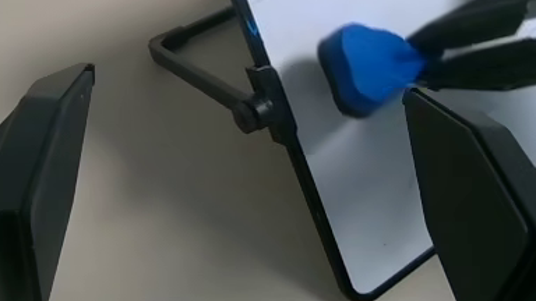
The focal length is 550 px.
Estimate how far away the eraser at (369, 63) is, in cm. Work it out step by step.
Physical size ≈ 3.7 cm
Opposite edges: (343, 26), (393, 97)
Apparent size = √((393 - 343)² + (97 - 26)²) = 87 px
Depth = focal length · physical size / apparent size = 550 · 3.7 / 87 = 23.4 cm
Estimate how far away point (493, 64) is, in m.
0.235
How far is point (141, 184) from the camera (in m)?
0.284
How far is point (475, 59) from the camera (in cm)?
24.0
